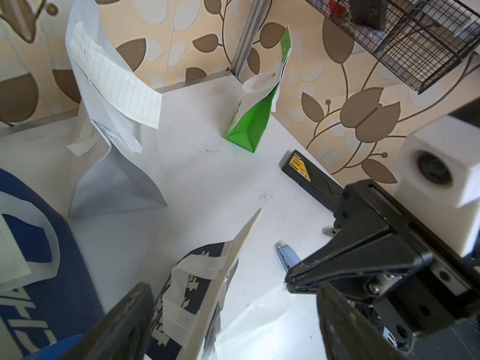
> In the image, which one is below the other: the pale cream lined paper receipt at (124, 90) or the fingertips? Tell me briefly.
The fingertips appear below the pale cream lined paper receipt at (124, 90) in the image.
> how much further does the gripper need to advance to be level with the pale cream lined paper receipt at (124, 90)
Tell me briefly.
That'd be 0.264 m.
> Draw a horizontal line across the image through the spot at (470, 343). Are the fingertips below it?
No.
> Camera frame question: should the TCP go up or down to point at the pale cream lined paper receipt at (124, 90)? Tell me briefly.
The gripper should go up.
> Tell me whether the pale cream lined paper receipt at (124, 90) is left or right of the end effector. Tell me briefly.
left
